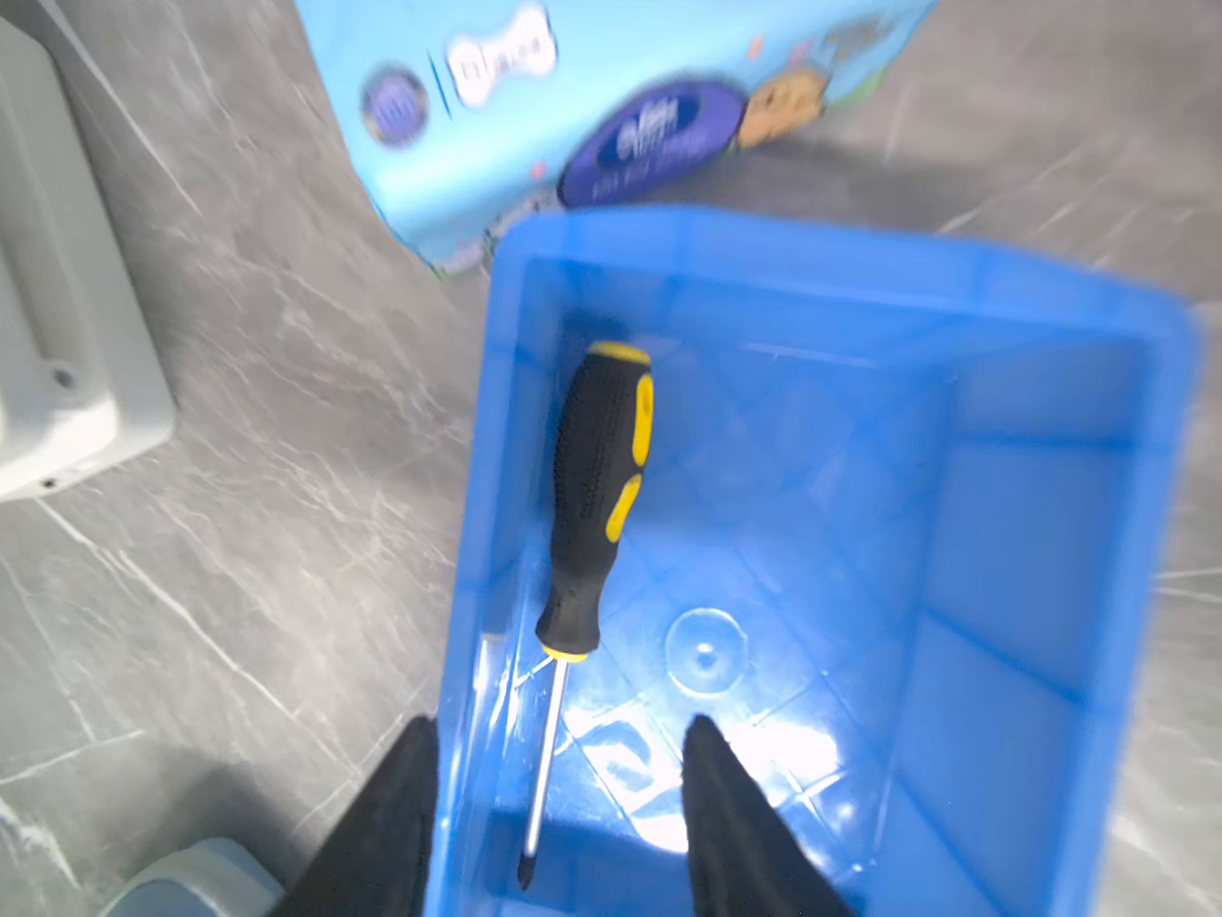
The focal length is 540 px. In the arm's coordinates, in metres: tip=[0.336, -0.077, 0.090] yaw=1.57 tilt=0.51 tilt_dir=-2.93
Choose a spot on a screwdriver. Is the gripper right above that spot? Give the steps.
Screwdriver: pixel (606, 417)
Going straight down, the gripper lands at: (582, 637)
Gap right in the image ≈ 0.007 m
Gap up in the image ≈ 0.058 m
Image right, in the arm's axes = (cos(yaw), sin(yaw)) = (cos(1.57), sin(1.57)) = (0.001, 1.000)
Image up, in the arm's axes = (-sin(yaw), cos(yaw)) = (-1.000, 0.001)
Move = gap right * image right + gap up * image up = 0.007 * (0.001, 1.000) + 0.058 * (-1.000, 0.001) = (-0.058, 0.007) m
Goal = tip + move = (0.336, -0.077) + (-0.058, 0.007) = (0.278, -0.070) m
Distance to move = sqrt((-0.058)^2 + 0.007^2) = 0.058 m
Lined up (within 0.02 m)? 0.058 >= 0.02, so no
